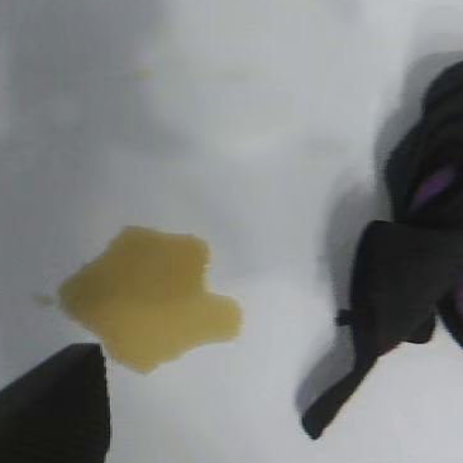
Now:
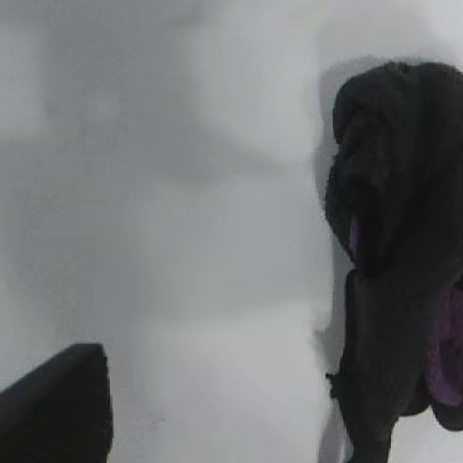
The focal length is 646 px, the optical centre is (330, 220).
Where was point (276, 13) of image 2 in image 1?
[213, 74]
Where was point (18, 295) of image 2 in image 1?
out of view
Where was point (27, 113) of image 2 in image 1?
out of view
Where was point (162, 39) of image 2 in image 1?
[114, 91]
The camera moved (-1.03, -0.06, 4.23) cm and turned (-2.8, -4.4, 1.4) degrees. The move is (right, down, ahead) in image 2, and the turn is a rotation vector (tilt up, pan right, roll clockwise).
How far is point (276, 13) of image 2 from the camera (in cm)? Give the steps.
Same point in image 1: (213, 74)
Lens distortion: small
With the camera's turn undone = (213, 74) rotated by (2.8, 4.4, -1.4) degrees = (259, 45)
Disparity in y = 45 - 13 = 32 px
Pixels from centre = 45 - 220 = -175 px
Depth = (focal length × move down - pixels from centre × move ahead) / disparity = (646 × (-0.06) - (-175) × 4.23) / 32 = (-38.76 - (-740.25)) / 32 = 701.49 / 32 = 21.9 cm
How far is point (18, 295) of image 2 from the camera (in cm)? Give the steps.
Same point in image 1: out of view, so can't triangulate
Estimated depth ≈ 26.0 cm
